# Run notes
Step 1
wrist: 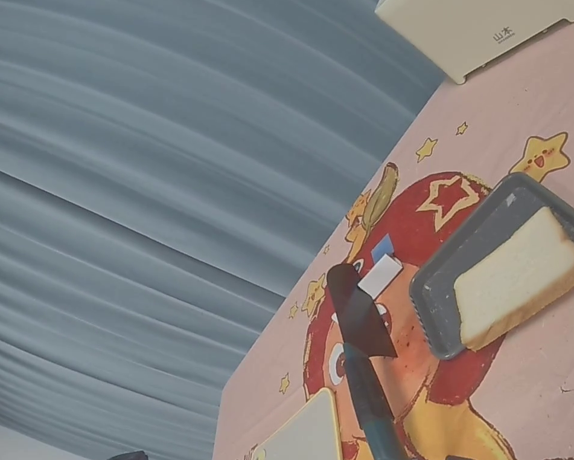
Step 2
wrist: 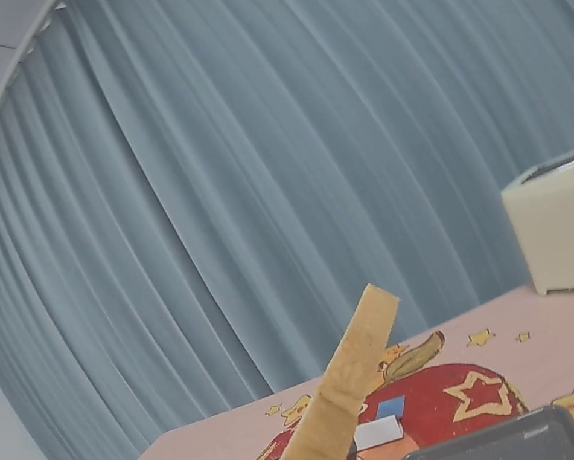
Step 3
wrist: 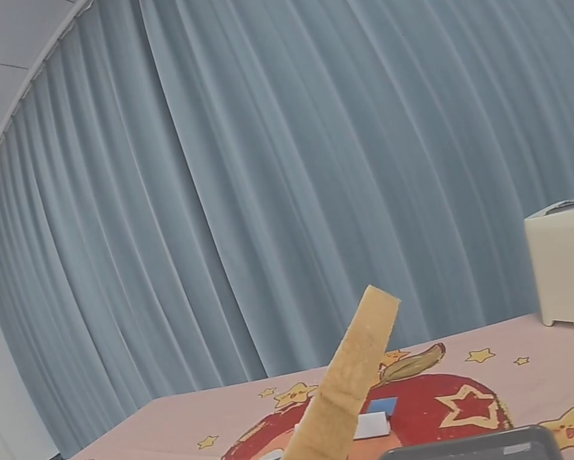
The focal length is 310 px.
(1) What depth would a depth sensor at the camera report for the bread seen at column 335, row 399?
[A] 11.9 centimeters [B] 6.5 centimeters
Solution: B
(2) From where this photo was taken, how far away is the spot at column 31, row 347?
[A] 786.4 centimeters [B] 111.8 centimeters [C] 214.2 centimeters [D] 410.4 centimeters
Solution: C
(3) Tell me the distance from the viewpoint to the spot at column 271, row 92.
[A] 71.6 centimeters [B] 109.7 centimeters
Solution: B
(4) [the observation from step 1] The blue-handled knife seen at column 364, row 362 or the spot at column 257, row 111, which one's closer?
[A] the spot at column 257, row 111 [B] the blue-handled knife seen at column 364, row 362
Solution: B
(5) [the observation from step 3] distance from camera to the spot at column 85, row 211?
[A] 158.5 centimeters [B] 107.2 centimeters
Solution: A
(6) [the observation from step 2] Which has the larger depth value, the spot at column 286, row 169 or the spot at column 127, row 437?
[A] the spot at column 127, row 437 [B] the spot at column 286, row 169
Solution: A
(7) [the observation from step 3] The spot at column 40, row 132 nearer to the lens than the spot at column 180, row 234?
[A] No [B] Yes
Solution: A
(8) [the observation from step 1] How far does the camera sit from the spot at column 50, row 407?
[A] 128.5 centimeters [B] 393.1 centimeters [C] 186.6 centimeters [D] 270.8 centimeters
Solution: C
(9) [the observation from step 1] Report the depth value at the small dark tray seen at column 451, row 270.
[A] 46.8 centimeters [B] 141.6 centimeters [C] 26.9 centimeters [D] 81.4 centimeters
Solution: C
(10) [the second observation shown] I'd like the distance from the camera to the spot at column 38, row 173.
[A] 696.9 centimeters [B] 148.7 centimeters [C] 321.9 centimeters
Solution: B
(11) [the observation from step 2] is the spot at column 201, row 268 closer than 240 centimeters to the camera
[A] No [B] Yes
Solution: B
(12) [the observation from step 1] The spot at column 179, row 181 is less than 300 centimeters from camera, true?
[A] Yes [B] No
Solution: A
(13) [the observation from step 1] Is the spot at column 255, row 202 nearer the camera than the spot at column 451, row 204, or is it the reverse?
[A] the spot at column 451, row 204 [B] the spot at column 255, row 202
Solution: A
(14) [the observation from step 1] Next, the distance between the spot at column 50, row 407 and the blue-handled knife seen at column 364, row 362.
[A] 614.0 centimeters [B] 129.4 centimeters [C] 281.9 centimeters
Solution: C
